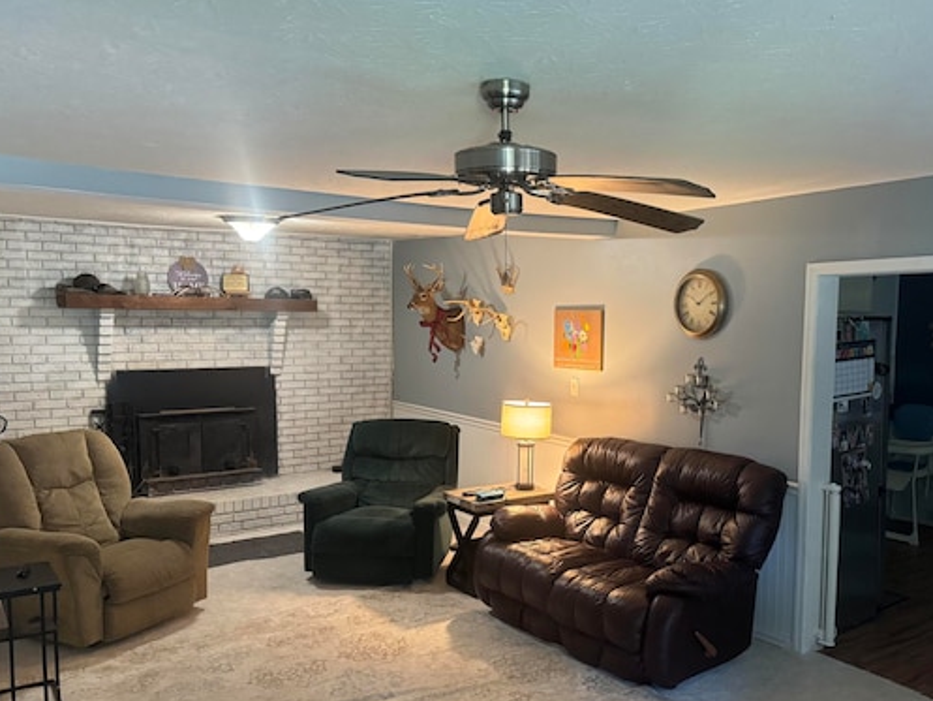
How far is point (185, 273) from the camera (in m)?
6.15
